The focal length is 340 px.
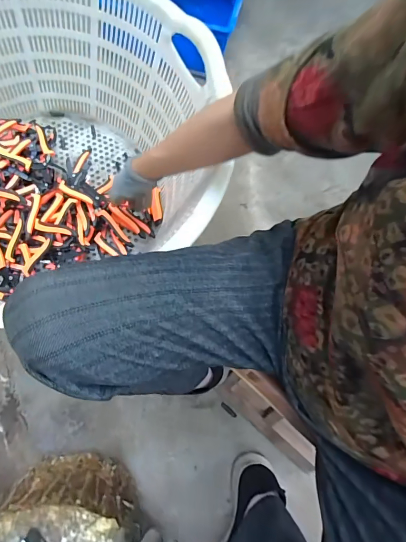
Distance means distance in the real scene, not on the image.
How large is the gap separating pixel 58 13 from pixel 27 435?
0.82 m

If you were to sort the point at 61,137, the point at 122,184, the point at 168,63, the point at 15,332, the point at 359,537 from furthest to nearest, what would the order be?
1. the point at 61,137
2. the point at 168,63
3. the point at 122,184
4. the point at 359,537
5. the point at 15,332

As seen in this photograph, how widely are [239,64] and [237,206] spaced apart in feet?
1.44

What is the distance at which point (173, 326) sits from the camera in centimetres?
32.8

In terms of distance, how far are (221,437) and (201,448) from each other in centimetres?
4.7

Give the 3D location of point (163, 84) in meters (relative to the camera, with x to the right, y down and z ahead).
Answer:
(-0.091, -0.372, 0.645)

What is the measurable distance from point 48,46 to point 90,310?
26.56 inches

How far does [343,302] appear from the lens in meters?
0.26

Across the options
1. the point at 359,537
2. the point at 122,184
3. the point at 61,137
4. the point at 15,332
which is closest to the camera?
the point at 15,332

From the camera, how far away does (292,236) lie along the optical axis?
0.46 m

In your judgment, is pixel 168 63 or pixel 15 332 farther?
pixel 168 63

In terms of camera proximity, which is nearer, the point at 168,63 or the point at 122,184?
the point at 122,184

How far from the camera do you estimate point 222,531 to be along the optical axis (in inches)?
26.50

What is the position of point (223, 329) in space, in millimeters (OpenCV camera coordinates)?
(11, 58, 371)

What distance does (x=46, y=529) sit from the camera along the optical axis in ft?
1.07

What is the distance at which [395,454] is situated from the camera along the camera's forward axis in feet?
1.09

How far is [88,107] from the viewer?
2.551ft

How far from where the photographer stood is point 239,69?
0.97 meters

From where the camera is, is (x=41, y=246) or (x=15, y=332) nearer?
(x=15, y=332)

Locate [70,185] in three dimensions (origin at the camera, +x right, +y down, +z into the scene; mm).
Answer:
(-303, -189, 681)

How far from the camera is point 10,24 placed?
572 millimetres

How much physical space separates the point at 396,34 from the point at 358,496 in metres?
0.40

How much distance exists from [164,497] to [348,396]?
0.50 m
